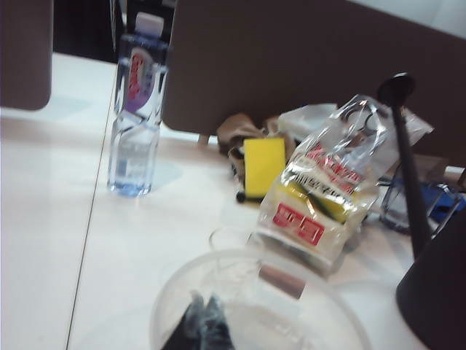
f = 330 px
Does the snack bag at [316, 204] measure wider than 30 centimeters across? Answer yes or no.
no
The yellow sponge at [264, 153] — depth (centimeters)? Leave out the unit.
55.1
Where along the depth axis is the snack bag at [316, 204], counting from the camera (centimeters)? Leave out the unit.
42.8
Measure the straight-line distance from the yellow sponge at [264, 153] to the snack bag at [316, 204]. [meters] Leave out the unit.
0.154
